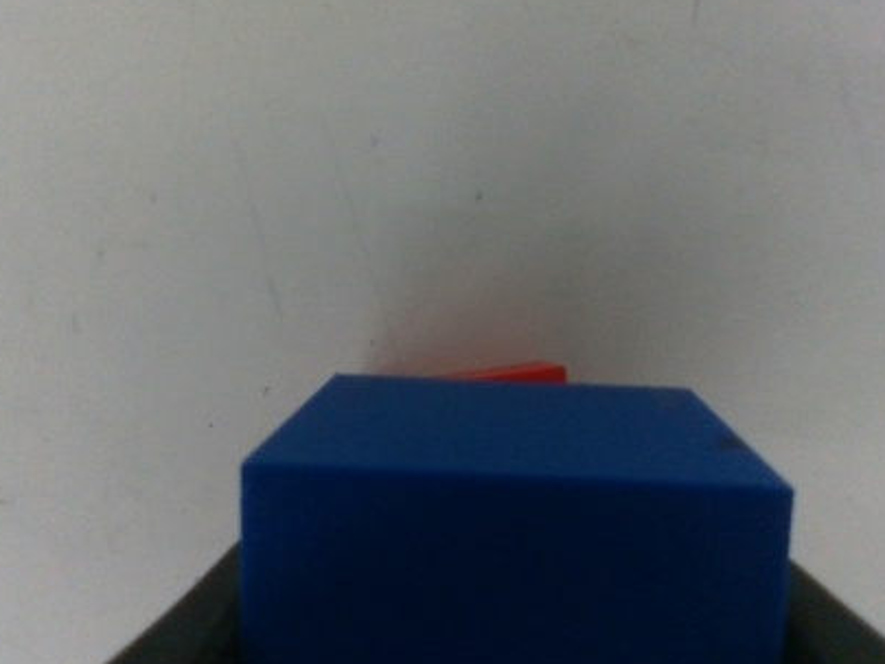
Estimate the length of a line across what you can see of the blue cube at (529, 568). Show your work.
True size ≈ 5.8 cm
Edge pixels: (242, 568), (787, 568)
Size in pixels = 787 - 242 = 545 px
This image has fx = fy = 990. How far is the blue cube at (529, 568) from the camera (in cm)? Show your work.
Depth = focal length * true size / size in pixels = 990 * 5.8 / 545 = 10.5 cm
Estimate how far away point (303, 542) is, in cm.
10.7
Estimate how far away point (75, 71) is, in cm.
24.4
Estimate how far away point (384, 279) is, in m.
0.24
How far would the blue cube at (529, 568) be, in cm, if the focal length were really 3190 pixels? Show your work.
Depth = focal length * true size / size in pixels = 3190 * 5.8 / 545 = 33.9 cm
